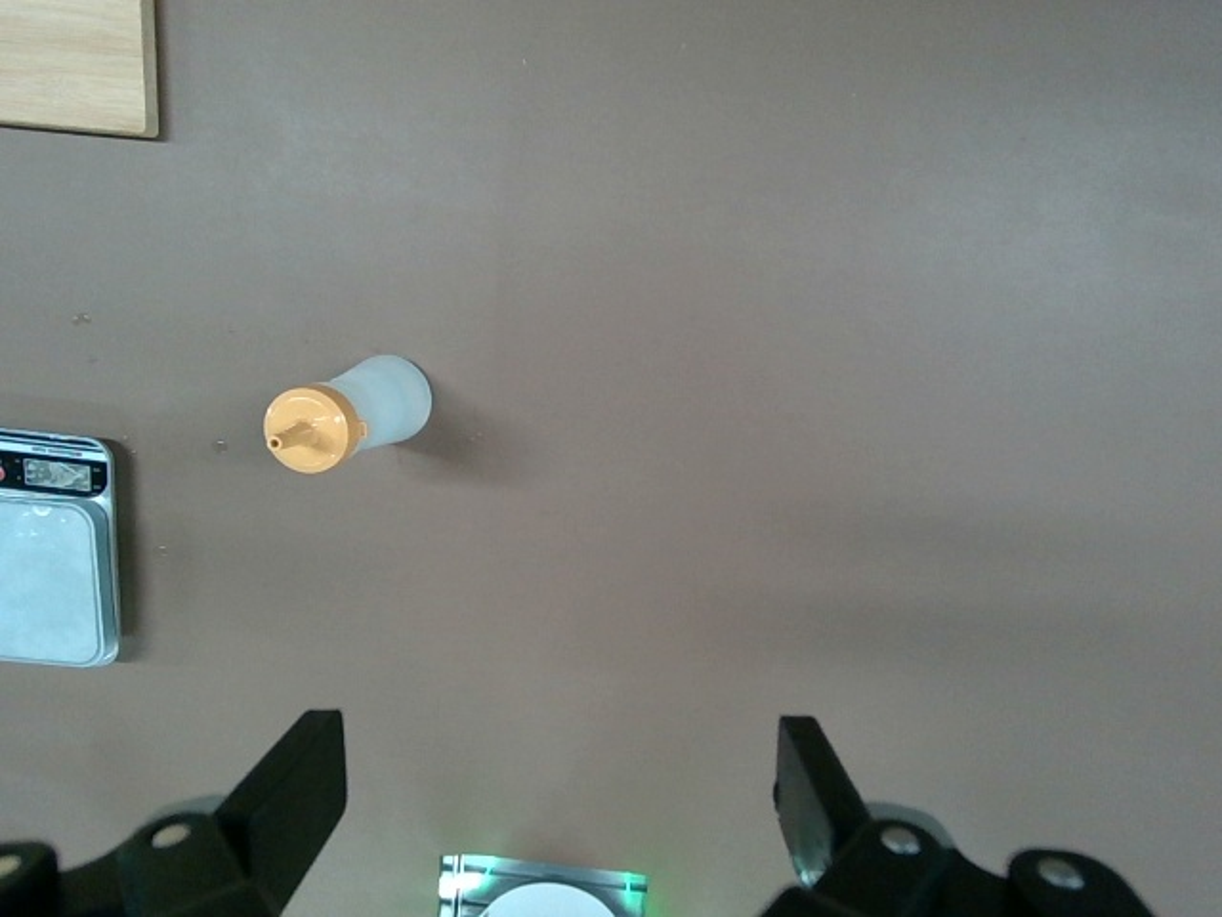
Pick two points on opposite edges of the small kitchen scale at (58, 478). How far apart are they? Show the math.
Actual size ≈ 19.6 cm
Edge pixels: (59, 434), (59, 663)
Size in the image = 663 - 434 = 229 px
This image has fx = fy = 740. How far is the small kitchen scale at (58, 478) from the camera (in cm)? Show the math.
Distance = focal length · actual size / size in the image = 740 · 19.6 / 229 = 63.3 cm
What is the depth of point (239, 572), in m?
0.642
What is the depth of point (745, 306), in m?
0.582
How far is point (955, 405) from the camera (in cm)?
59.4
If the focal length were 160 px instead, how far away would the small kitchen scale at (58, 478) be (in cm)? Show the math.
Distance = focal length · actual size / size in the image = 160 · 19.6 / 229 = 13.7 cm
